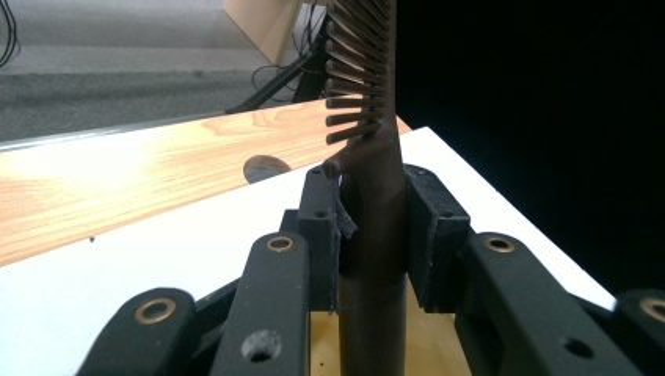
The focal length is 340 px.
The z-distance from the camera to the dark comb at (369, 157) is 89 millimetres.
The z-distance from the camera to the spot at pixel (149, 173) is 272 millimetres.
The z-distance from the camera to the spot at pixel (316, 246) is 80 millimetres.
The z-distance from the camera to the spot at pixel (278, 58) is 1797 millimetres.
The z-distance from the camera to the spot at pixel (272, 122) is 376 millimetres.
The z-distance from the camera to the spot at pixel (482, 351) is 68 millimetres.
